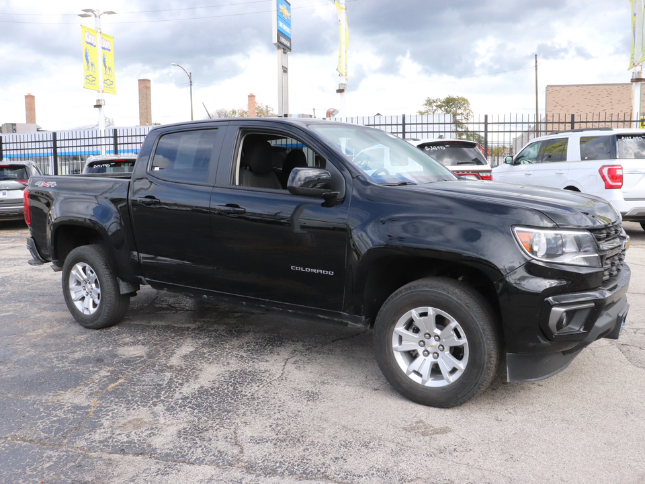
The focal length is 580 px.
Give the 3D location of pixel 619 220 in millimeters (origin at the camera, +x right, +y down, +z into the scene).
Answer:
(1977, -145, 3879)

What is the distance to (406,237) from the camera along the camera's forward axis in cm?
354

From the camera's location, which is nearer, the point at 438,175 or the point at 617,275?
the point at 617,275

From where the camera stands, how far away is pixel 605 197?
971 centimetres

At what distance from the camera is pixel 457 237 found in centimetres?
338

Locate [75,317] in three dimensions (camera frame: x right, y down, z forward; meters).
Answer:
(-2.31, 0.71, 5.46)

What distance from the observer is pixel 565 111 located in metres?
53.1

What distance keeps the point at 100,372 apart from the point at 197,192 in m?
1.52

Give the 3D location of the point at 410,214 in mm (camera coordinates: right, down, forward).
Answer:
(543, -171, 3582)

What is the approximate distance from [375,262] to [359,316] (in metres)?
0.42

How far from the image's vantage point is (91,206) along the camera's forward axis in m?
5.25

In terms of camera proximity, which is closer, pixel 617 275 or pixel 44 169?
pixel 617 275

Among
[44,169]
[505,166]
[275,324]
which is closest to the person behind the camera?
[275,324]

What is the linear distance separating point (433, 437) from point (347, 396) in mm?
715

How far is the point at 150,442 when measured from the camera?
3.19m

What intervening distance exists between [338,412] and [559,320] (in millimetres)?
1392

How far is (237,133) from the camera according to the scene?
4531 millimetres

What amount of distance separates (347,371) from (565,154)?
8.06 meters

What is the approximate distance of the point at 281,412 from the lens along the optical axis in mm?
3557

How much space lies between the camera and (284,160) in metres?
4.83

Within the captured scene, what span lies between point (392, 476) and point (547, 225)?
1.59 metres

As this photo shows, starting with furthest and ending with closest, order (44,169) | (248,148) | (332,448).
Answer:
1. (44,169)
2. (248,148)
3. (332,448)

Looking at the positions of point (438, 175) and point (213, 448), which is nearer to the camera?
point (213, 448)
